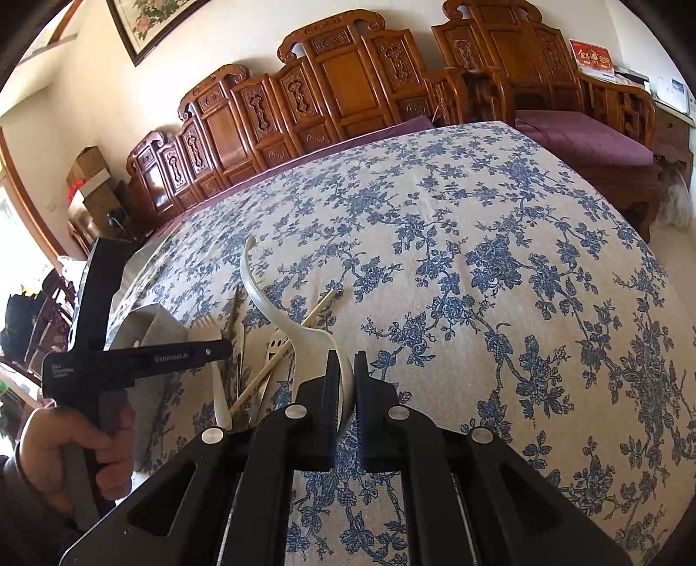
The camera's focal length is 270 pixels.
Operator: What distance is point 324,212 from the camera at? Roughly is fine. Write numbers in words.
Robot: Thirty-eight centimetres.
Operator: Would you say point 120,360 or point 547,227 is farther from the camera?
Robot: Point 547,227.
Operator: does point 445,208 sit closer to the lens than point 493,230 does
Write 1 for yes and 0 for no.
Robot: 0
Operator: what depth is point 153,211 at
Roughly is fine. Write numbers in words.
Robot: One hundred fifty-three centimetres.
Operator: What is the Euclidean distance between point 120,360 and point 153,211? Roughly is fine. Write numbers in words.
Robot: Two hundred three centimetres.
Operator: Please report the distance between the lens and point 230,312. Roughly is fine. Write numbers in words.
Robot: Thirty centimetres.
